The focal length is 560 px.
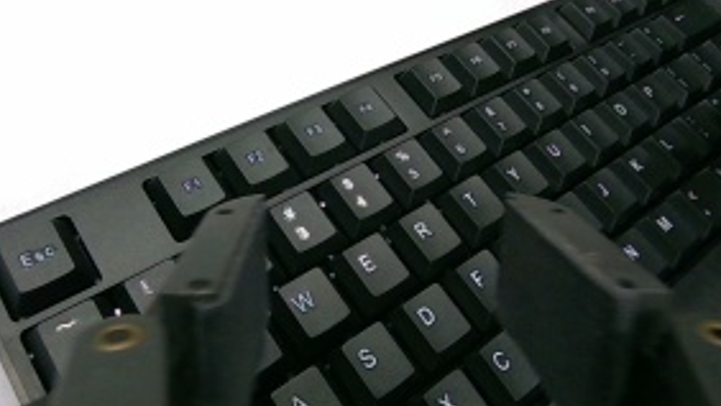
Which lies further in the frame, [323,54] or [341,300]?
[323,54]

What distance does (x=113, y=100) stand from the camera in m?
0.172

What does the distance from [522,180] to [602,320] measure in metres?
0.096

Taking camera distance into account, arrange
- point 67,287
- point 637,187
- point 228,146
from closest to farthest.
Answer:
1. point 67,287
2. point 228,146
3. point 637,187

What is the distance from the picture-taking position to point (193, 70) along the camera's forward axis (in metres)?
0.186

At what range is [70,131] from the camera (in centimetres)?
16.2

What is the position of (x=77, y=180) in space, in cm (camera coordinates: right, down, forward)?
(-8.0, -0.7, 15.4)

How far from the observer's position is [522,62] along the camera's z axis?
194mm

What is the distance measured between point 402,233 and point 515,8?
0.151 m

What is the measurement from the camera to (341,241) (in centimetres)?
14.3

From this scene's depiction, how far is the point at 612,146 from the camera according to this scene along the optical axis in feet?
0.605

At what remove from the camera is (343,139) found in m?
0.156

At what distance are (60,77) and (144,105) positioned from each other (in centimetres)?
2.8

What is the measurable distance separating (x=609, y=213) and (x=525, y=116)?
0.040m

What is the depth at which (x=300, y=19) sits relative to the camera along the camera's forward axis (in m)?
0.212

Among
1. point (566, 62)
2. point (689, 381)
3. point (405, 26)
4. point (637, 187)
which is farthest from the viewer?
point (405, 26)

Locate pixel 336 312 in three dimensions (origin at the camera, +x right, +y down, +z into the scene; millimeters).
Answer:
(-6, 26, 130)

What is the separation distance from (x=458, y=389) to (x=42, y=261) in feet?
0.321

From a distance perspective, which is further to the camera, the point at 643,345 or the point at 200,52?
the point at 200,52

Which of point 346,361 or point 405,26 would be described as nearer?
point 346,361

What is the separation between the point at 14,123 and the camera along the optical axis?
15.9 cm

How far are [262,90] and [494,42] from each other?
83mm

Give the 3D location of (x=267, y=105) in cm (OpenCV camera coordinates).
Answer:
(-3.2, -3.3, 18.6)
